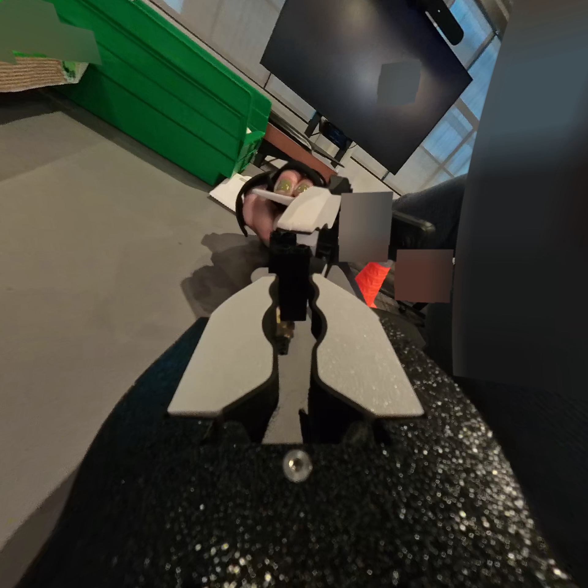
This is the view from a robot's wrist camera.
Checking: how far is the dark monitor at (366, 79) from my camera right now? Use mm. 2143
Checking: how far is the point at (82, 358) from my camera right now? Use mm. 127
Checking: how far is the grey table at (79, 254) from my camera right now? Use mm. 167
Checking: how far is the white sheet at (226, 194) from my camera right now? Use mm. 344
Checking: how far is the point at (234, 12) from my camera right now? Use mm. 2769
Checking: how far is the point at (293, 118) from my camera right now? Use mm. 3360
